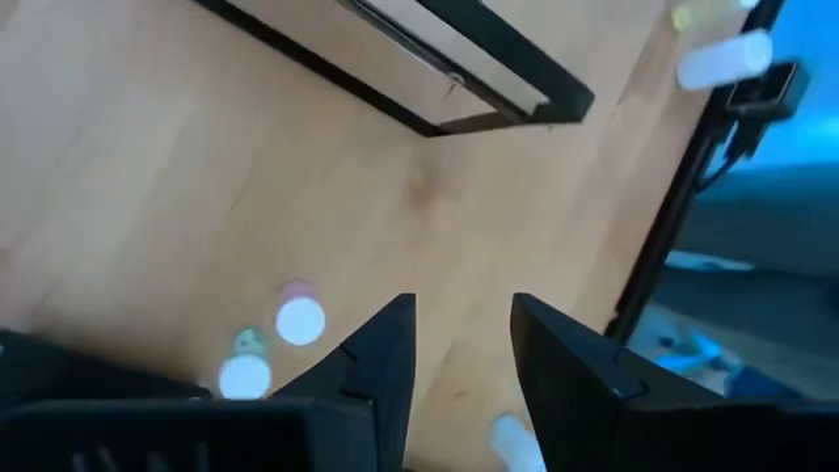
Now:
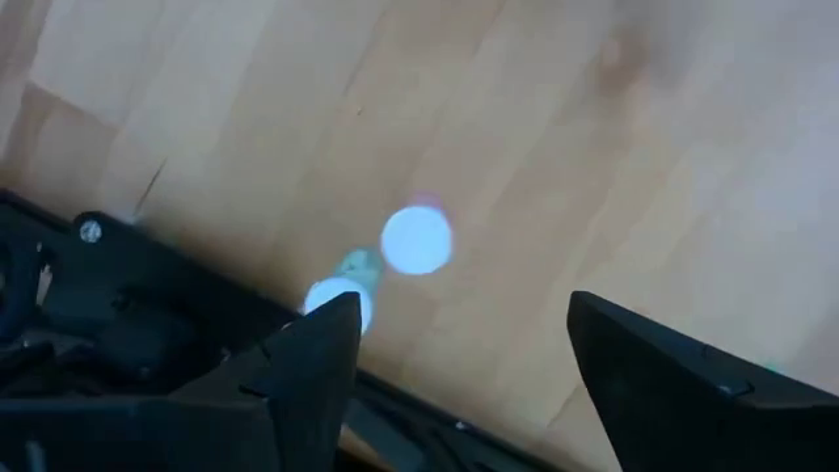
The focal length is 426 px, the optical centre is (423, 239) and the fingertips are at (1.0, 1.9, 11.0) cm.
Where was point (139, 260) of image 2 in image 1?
[41, 366]
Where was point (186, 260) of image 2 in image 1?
[88, 358]
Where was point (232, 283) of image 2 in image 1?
[144, 372]
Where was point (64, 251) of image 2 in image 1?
out of view
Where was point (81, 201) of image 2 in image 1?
out of view
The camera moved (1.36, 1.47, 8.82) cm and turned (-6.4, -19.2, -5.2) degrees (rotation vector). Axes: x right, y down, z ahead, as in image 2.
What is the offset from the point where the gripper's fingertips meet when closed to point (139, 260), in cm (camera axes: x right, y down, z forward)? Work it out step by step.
Match in image 1: (41, 366)
Lens distortion: small
Without the rotation = (41, 366) rotated by (6.4, 19.2, 5.2) degrees = (244, 274)
Shift in x = 244 - 139 = 105 px
Pixels from centre = 244 - 423 = -179 px
Depth = (focal length * move right - pixels from centre * move ahead) / shift = (426 * 1.36 - (-179) * 8.82) / 105 = (579.36 - (-1578.78)) / 105 = 2158.14 / 105 = 20.6 cm
Right of the camera ~ -13.9 cm
Down from the camera ~ 1.0 cm
From the fingertips = (right, down, depth) - fingertips = (-13.9, 1.0, 20.6) - (1.0, 1.9, 11.0) = (-14.9, -0.9, 9.6) cm
If I closed now, would that point be between the fingertips? no
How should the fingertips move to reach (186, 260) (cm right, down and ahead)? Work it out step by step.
Match in image 1: (88, 358)
Lens distortion: small
Without the rotation = (88, 358) rotated by (6.4, 19.2, 5.2) degrees = (275, 273)
Shift in x = 275 - 186 = 89 px
Pixels from centre = 275 - 423 = -148 px
Depth = (focal length * move right - pixels from centre * move ahead) / shift = (426 * 1.36 - (-148) * 8.82) / 89 = (579.36 - (-1305.36)) / 89 = 1884.72 / 89 = 21.2 cm
Right of the camera = (x - centre x) * depth / focal length = (186 - 423) * 21.2 / 426 = -11.8 cm
Down from the camera = (y - centre y) * depth / focal length = (260 - 239) * 21.2 / 426 = 1.0 cm
From the fingertips = (right, down, depth) - fingertips = (-11.8, 1.0, 21.2) - (1.0, 1.9, 11.0) = (-12.8, -0.9, 10.2) cm
If I closed now, would that point be between the fingertips? no
